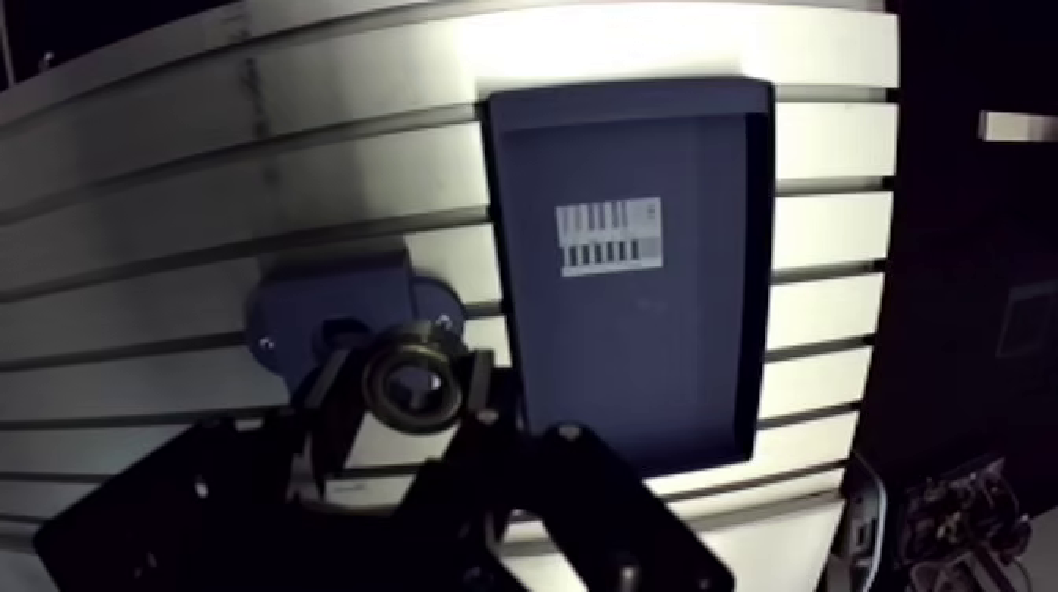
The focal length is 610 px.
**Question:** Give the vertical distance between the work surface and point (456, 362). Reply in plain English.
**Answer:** Relative to the work surface, the height of point (456, 362) is 12.6 cm.

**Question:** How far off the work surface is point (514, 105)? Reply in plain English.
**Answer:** Measured up from the work surface, point (514, 105) is at 2.8 cm.

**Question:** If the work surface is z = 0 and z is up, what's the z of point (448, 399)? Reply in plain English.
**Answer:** Point (448, 399) is 12.9 cm above the work surface.

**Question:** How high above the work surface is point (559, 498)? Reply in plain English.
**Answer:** Measured up from the work surface, point (559, 498) is at 18.5 cm.

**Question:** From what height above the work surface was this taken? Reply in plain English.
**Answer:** The camera is 27.7 cm above the work surface.

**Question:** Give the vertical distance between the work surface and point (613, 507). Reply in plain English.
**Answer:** Point (613, 507) is 19.8 cm above the work surface.

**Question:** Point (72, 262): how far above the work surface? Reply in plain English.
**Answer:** Measured up from the work surface, point (72, 262) is at 0.0 cm.

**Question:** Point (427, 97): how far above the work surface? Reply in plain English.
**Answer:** Measured up from the work surface, point (427, 97) is at 0.0 cm.

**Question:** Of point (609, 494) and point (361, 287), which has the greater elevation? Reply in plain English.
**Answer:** Of point (609, 494) and point (361, 287), point (609, 494) is higher.

